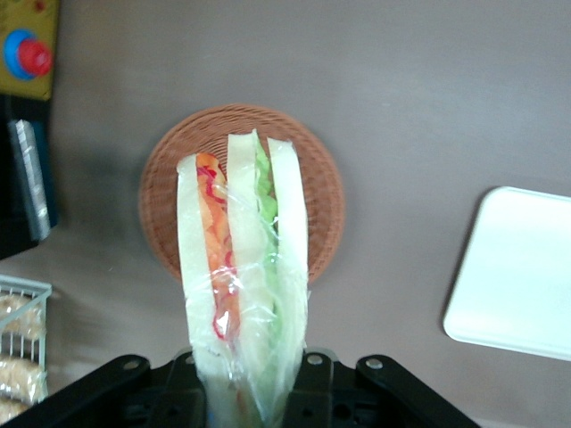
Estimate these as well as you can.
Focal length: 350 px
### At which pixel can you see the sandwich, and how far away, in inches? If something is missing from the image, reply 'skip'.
(242, 268), 4.8 in

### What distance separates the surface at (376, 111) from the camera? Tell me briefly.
It's about 19.7 in away.

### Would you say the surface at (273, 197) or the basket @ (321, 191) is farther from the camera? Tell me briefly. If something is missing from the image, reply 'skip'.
The basket @ (321, 191).

